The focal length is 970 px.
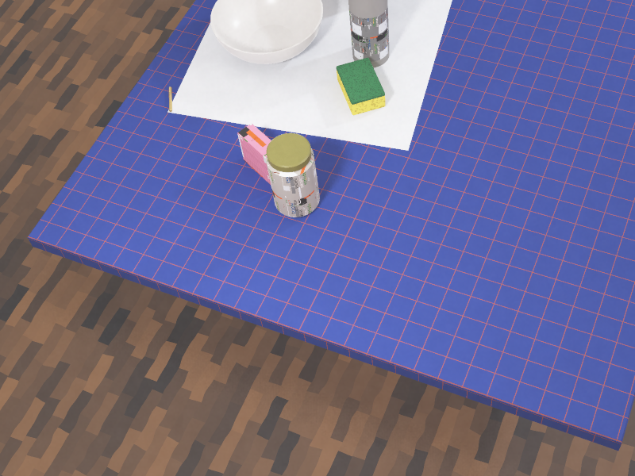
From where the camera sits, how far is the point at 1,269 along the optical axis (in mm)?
2557

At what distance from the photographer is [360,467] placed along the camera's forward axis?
7.094 feet

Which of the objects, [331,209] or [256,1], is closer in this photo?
[331,209]

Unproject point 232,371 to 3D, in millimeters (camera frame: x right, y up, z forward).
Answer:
(-203, -321, 2326)

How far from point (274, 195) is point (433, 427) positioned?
0.941 meters

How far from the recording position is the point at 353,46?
164.2cm

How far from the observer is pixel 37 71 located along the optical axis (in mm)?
2970

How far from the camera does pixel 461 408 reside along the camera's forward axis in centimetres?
222.2

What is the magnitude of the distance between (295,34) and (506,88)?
1.259 ft

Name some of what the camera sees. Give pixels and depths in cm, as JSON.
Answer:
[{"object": "jar", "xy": [293, 174], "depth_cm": 140.4}, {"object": "bowl", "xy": [266, 28], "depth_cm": 173.2}]

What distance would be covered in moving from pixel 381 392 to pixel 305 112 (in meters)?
0.878

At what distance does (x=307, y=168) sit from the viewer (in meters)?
1.409

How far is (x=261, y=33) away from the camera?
67.89 inches

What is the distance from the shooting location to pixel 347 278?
142.2cm

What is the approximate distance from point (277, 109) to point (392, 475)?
93.6 centimetres

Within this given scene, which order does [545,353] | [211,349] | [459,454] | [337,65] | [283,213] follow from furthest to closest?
1. [211,349]
2. [459,454]
3. [337,65]
4. [283,213]
5. [545,353]

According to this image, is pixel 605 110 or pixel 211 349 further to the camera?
pixel 211 349

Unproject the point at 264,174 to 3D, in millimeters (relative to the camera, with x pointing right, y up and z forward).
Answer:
(-83, 99, 1527)
